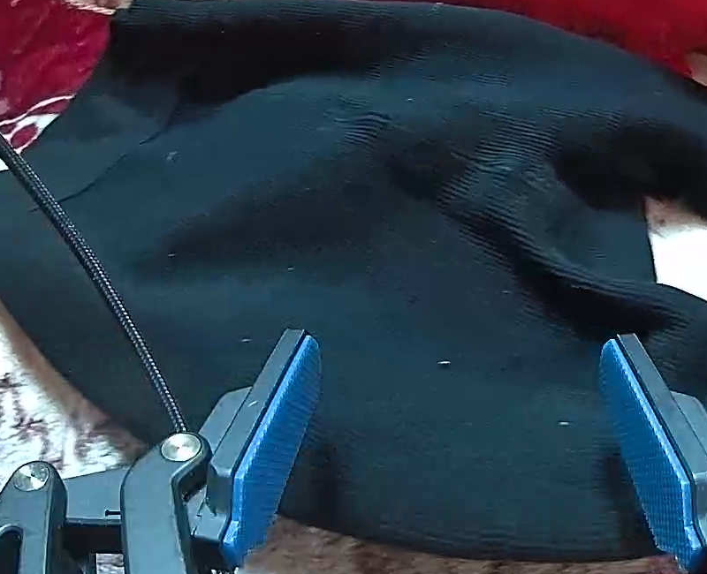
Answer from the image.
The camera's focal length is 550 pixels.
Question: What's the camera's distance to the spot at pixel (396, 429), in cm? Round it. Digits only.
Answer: 14

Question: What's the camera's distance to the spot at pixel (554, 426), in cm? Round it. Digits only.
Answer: 14

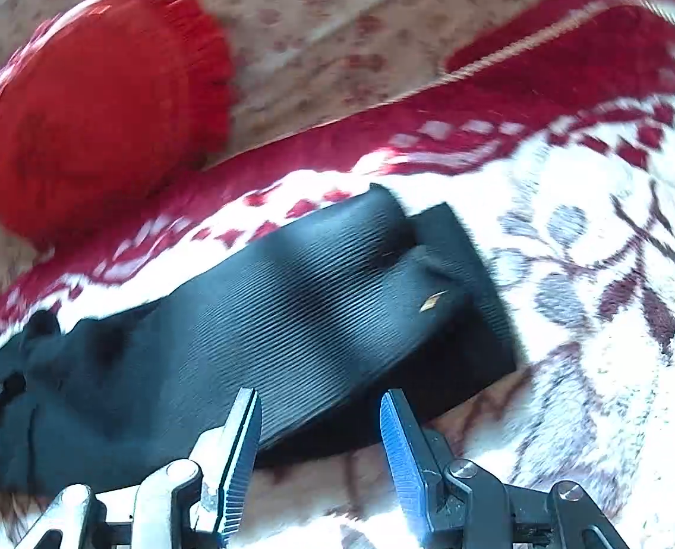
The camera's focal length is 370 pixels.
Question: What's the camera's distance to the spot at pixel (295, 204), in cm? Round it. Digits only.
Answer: 25

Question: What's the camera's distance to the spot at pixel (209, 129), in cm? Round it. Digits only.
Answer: 39

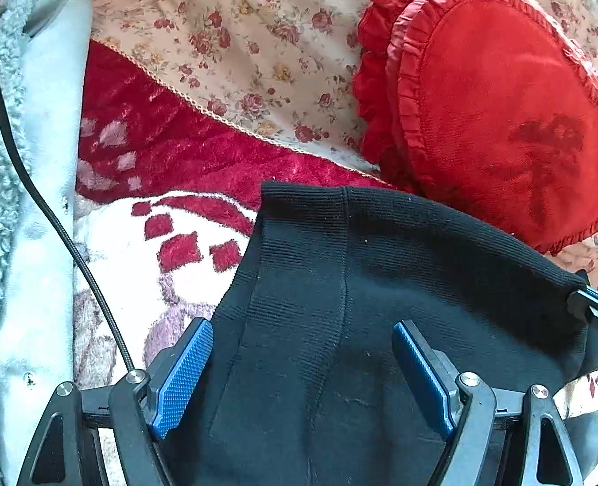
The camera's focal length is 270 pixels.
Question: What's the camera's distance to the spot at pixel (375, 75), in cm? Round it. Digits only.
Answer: 23

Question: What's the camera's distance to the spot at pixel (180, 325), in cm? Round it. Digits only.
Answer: 14

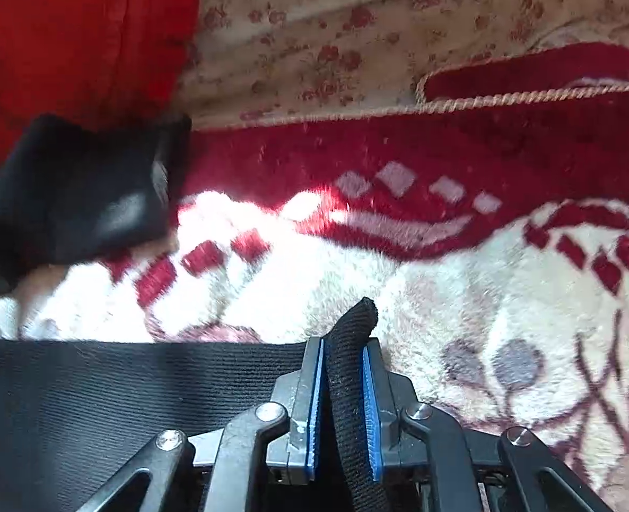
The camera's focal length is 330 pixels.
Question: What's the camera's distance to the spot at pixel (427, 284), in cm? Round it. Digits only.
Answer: 15

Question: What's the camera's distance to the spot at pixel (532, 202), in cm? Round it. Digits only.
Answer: 17

